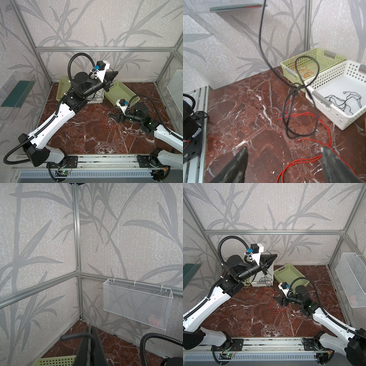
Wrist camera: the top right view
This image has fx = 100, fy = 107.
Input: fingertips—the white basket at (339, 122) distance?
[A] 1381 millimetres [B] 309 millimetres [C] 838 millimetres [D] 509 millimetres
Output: [B] 309 millimetres
